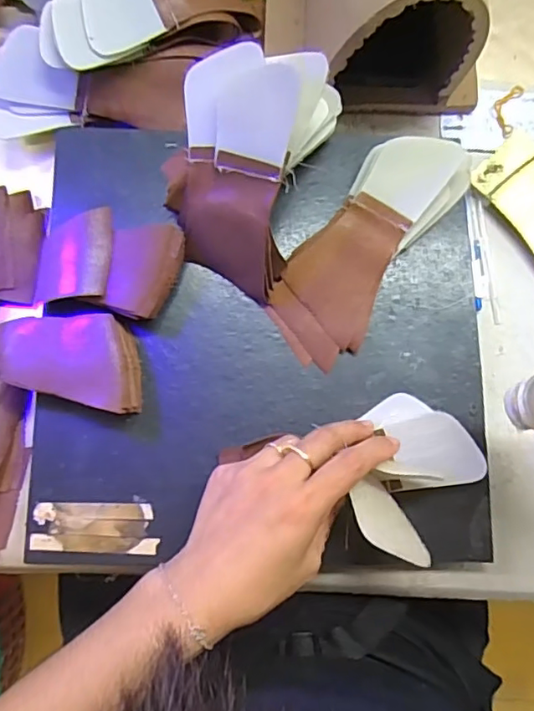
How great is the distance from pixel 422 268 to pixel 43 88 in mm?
298

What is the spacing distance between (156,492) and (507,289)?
29.5 cm

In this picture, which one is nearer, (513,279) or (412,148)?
(412,148)

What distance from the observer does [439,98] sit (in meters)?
0.43

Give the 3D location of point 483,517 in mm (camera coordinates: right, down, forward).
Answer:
(145, 109, 373)

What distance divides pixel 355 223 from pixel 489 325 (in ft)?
0.43

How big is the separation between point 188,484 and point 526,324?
27.5 cm

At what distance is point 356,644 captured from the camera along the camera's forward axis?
359mm

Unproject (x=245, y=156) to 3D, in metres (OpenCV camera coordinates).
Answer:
(-0.013, -0.120, 0.336)

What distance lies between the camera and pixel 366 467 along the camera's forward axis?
0.31 m

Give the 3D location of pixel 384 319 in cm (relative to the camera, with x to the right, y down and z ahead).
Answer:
(8.3, -2.5, 39.2)

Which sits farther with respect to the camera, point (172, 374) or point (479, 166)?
point (479, 166)

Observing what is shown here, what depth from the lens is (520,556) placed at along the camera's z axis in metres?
0.39

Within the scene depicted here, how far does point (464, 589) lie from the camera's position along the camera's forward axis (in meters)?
0.39

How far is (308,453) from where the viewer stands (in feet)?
1.06

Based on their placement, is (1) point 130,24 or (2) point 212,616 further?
(1) point 130,24

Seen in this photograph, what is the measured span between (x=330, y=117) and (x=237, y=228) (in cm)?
10.5

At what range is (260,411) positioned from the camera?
381 mm

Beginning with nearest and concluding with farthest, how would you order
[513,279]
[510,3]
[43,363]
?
[43,363], [513,279], [510,3]

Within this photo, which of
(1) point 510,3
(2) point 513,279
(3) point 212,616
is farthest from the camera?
(1) point 510,3

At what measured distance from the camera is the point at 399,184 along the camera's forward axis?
0.38 m

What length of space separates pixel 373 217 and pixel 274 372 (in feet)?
0.42

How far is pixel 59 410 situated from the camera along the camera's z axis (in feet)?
1.21
